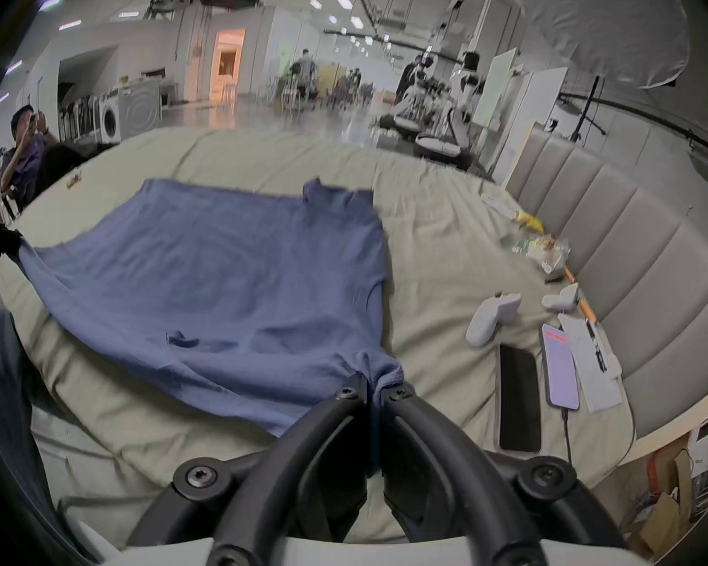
Operator: Tell me the distance from the viewpoint to pixel [324, 78]. I need it in centimetres.
Robot: Pixel [324, 78] is at a depth of 492.1 cm.
Operator: how far pixel [359, 123] from pixel [193, 404]
I need it in centimetres.
Robot: The Euclidean distance from pixel [359, 123] to pixel [193, 404] measures 507.9 cm.
Operator: How much larger is the depth of pixel [359, 123] than that of pixel [570, 375] in centimetres?
Robot: Along the optical axis, pixel [359, 123] lies beyond pixel [570, 375] by 381.4 cm.
Operator: How far back from the lens is pixel [391, 124] in centimetres?
Robot: Relative to the camera, pixel [391, 124] sits at a depth of 326.4 cm.
